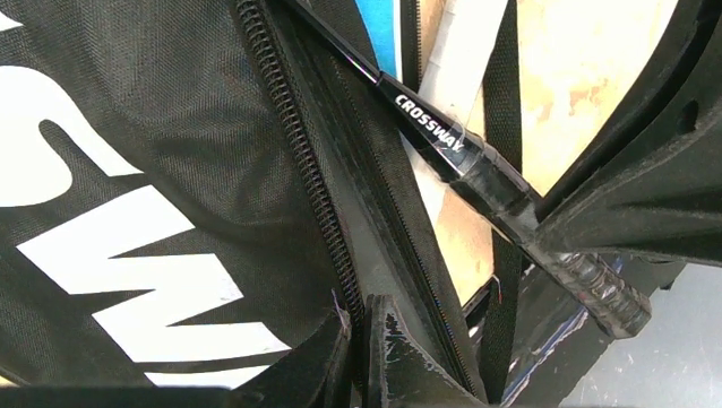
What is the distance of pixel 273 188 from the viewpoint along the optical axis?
20.7 cm

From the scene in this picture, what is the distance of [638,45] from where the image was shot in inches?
11.72

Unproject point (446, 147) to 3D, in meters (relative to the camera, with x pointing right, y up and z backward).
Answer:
(0.033, 0.022, -0.188)

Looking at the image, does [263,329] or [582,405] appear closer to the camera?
[263,329]

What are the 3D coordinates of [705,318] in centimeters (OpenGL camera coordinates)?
(30.4, -10.1, -40.1)

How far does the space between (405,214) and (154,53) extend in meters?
0.113

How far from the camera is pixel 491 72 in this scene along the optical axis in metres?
0.248

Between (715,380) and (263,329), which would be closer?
(263,329)

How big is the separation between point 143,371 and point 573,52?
27.4 cm

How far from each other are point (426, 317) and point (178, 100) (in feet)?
0.442

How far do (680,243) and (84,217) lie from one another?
210 mm

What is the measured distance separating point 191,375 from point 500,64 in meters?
0.209

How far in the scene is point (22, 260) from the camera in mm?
179

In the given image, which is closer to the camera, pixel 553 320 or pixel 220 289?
pixel 220 289

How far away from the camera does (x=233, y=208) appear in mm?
205

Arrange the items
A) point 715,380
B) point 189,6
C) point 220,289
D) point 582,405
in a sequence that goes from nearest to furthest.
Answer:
point 189,6 → point 220,289 → point 582,405 → point 715,380

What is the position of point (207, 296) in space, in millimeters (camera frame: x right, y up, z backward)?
(-65, -40, -211)

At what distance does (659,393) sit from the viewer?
1.290 ft

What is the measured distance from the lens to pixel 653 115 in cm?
14.0

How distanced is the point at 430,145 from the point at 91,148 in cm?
12.3

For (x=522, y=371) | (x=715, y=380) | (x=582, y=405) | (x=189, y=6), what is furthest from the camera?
(x=715, y=380)

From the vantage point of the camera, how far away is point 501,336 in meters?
0.284

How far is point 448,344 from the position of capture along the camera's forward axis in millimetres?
220
